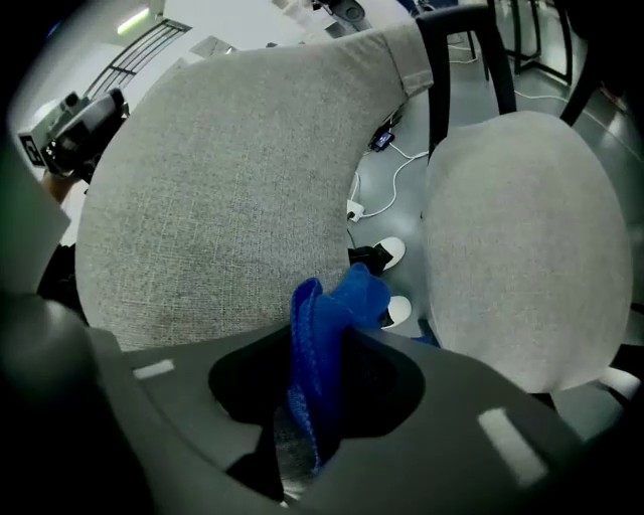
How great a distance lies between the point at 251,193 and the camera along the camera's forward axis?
11.8 cm

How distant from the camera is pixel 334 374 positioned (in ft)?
0.250

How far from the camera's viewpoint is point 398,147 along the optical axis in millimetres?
675

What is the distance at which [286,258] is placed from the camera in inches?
5.14

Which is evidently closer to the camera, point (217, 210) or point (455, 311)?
point (217, 210)

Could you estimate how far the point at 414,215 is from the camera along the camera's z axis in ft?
1.946

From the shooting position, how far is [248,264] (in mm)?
110

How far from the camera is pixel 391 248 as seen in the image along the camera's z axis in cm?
60.4

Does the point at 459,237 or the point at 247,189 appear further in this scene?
the point at 459,237

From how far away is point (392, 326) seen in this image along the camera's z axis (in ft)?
1.839

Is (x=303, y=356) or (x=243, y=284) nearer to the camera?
(x=303, y=356)

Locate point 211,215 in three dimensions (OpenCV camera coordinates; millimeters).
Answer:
(-84, -29, 99)

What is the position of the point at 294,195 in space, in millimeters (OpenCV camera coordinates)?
(-28, -58, 143)

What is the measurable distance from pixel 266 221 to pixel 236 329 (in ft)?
0.288

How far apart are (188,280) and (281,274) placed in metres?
0.069

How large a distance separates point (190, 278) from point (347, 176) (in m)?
0.200

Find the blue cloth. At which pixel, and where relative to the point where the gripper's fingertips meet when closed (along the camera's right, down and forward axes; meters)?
(324, 331), offset (0.008, -0.005, -0.018)

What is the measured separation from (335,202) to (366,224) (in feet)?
2.012

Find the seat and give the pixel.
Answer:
(524, 230)
